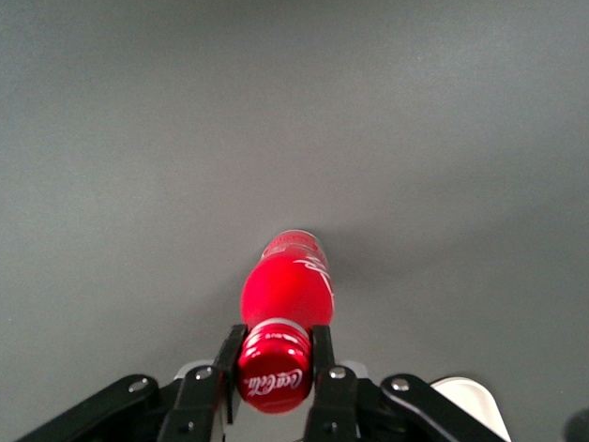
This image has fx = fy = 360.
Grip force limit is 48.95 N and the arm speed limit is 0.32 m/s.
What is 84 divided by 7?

84 divided by 7 is 12.

Find the depth of the coke bottle at (285, 295). Give it in millimetres. Format: JSON

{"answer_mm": 163}

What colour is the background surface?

The background surface is grey.

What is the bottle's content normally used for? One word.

Drinking

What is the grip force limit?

The grip force limit is 48.95 N.

Please tell me the depth of the spot at (328, 236) as seen from the camera. Give it in millimetres. Format: JSON

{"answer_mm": 309}

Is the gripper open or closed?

Closed around a bottle.

